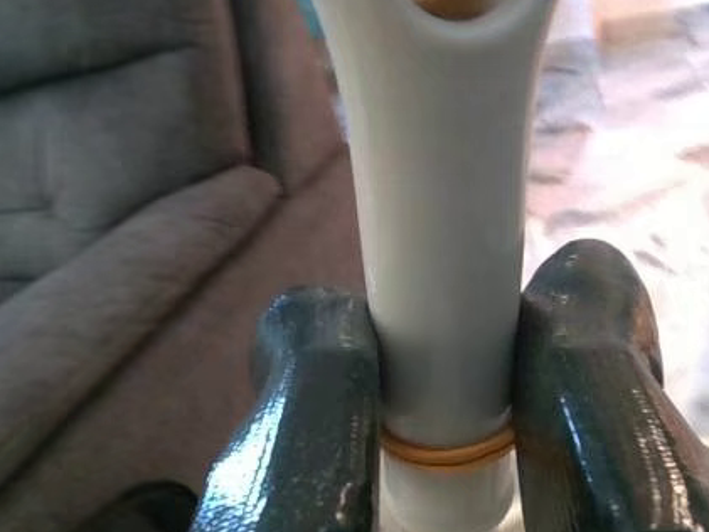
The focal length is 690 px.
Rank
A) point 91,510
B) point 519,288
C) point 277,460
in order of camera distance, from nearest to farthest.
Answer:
1. point 277,460
2. point 519,288
3. point 91,510

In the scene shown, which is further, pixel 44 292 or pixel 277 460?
pixel 44 292

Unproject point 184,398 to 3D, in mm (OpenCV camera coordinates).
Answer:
(-206, 161, 850)

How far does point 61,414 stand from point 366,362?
784 mm

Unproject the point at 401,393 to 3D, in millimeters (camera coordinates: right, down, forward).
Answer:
(6, 17, 92)

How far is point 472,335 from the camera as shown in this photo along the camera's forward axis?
0.085 metres

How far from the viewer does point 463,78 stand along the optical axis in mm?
67

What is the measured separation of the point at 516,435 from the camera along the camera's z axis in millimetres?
84

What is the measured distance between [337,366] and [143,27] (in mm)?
912

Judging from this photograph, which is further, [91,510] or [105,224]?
[105,224]

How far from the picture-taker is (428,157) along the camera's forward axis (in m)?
0.072

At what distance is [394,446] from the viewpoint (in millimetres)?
98

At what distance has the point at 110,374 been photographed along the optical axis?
80.5 cm

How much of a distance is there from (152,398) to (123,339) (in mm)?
78

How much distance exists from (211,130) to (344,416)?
906mm

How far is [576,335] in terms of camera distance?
0.078 meters

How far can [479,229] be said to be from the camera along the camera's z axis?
77mm
